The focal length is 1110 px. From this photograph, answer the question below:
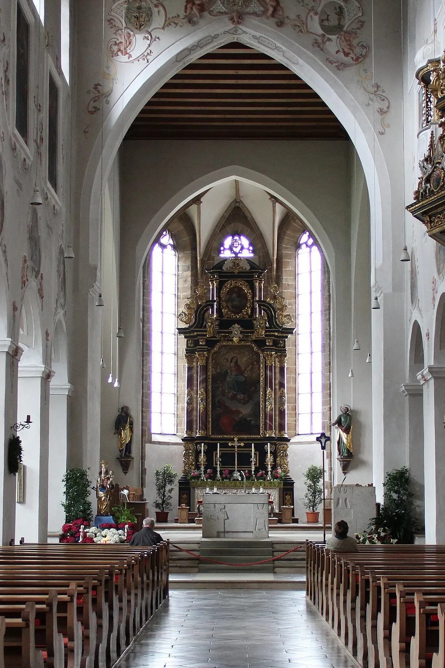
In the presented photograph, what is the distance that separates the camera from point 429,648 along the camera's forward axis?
20.9 ft

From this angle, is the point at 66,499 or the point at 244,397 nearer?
the point at 66,499

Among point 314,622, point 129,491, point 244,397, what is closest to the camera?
point 314,622

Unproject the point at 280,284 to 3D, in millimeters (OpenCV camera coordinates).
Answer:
(1611, -1362, 30866)

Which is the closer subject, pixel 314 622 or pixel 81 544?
pixel 314 622

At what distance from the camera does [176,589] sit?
55.4 feet

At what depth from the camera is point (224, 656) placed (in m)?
9.11

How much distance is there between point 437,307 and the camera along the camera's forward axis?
15277 mm

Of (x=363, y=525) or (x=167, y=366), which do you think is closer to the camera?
(x=363, y=525)

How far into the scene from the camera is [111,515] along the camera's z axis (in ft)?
61.1

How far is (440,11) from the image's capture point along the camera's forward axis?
15.5 m

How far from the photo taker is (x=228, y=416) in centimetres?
2999

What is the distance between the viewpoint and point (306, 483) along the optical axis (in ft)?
95.3

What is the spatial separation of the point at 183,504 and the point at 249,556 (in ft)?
28.9

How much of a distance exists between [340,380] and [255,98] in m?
7.05

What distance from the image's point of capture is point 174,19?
1921 cm

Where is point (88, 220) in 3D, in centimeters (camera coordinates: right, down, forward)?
(-227, -191, 1892)

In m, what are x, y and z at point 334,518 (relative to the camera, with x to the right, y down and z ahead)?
(1.99, 3.25, 19.43)

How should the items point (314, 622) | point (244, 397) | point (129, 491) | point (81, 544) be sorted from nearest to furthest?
point (314, 622)
point (81, 544)
point (129, 491)
point (244, 397)

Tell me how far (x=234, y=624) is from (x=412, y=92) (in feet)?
33.4

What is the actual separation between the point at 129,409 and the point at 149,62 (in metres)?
10.1

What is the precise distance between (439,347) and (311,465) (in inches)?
561

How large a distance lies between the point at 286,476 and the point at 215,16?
43.9 ft
